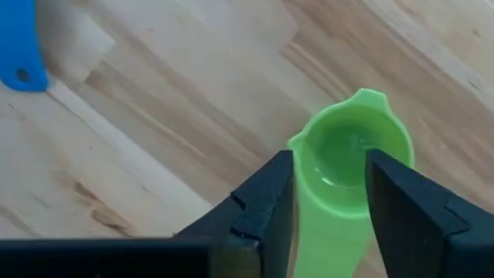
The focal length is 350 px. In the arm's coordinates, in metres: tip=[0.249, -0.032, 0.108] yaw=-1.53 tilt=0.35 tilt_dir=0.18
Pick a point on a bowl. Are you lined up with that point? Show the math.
Bowl: at (350, 162)
Where the gripper would land: (326, 132)
Offset right in the image ≈ 0.016 m
Offset up in the image ≈ -0.021 m
Image right, in the arm's axes = (cos(yaw), sin(yaw)) = (cos(-1.53), sin(-1.53)) = (0.041, -0.999)
Image up, in the arm's axes = (-sin(yaw), cos(yaw)) = (0.999, 0.041)
Move = offset right × image right + offset up × image up = 0.016 × (0.041, -0.999) + (-0.021) × (0.999, 0.041) = (-0.020, -0.017) m
New position = tip + move = (0.249, -0.032) + (-0.020, -0.017) = (0.229, -0.049) m
Distance to move = √((-0.020)² + (-0.017)²) = 0.026 m
Lined up (within 0.02 m)? 0.026 ≥ 0.02, so no
